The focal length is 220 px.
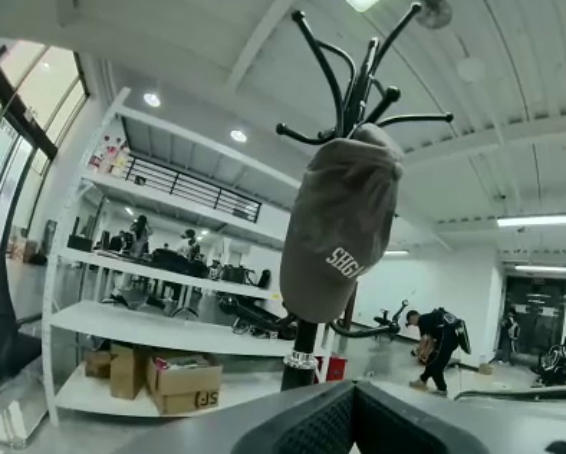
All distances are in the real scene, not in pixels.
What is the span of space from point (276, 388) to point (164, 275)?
4.160 feet

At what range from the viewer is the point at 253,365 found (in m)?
1.89

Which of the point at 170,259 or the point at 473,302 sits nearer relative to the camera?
the point at 170,259

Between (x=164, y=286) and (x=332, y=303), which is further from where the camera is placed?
(x=164, y=286)

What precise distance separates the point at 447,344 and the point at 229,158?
9.444 feet

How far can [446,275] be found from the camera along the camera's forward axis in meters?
3.58

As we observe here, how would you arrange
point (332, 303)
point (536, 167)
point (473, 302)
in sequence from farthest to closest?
point (473, 302)
point (536, 167)
point (332, 303)

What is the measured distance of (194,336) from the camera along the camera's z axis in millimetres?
1346

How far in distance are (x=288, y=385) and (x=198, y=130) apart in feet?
8.85

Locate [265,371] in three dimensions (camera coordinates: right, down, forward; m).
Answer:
(-0.249, 1.384, 1.865)

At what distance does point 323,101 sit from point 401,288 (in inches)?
165.91

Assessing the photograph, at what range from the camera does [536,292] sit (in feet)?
8.81

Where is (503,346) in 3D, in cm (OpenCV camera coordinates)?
(520.2, 269.7, 287.4)

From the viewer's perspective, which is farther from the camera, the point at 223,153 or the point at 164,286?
the point at 164,286

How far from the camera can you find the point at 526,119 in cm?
108.3

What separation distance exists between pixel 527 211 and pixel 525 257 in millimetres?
1908

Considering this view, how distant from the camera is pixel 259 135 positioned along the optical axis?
2.58 meters

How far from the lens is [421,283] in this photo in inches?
157.40

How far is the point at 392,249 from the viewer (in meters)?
4.74

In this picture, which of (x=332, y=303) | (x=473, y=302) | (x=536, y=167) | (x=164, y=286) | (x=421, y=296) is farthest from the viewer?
(x=164, y=286)

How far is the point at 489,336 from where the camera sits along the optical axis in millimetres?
2655

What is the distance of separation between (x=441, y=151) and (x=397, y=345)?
4.51 metres

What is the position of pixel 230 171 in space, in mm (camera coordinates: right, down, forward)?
(-403, -423, 1738)
